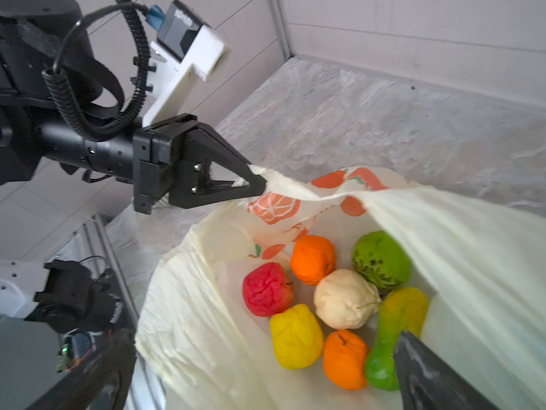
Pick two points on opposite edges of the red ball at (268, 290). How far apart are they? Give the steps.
Physical size: about 6.0 cm
Edges: (246, 305), (286, 279)
Apparent size = sqrt((286 - 246)^2 + (305 - 279)^2) = 48 px
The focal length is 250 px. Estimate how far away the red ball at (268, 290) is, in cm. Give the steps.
Distance from the camera = focal length * physical size / apparent size = 250 * 6.0 / 48 = 31.2 cm
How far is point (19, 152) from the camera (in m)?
0.208
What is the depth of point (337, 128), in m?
0.574
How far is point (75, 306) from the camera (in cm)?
39.1
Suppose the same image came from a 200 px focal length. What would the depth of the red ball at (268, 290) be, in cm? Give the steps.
Distance from the camera = focal length * physical size / apparent size = 200 * 6.0 / 48 = 25.0 cm
